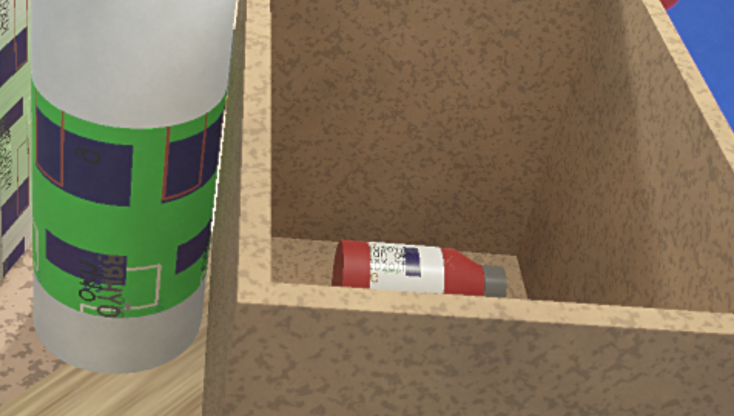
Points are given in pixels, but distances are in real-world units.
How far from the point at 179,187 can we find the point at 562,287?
0.223 meters

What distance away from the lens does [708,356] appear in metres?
0.369

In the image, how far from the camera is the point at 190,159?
535 mm

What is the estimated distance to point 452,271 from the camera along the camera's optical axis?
63.5 cm

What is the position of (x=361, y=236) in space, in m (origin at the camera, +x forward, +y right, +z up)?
(0.707, -0.003, -0.018)

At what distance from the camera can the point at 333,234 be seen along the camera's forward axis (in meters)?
0.705

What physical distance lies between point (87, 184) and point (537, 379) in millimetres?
250

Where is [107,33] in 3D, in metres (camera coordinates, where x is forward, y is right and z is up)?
(0.478, -0.107, 0.072)

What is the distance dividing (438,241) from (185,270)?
0.190 meters

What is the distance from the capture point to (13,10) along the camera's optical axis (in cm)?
56.0

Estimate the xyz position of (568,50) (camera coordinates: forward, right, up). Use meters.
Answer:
(0.632, 0.112, 0.088)

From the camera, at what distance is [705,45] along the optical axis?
2.472 metres

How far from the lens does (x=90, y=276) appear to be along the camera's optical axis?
561 mm

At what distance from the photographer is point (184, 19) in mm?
483

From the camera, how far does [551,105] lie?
2.149 ft
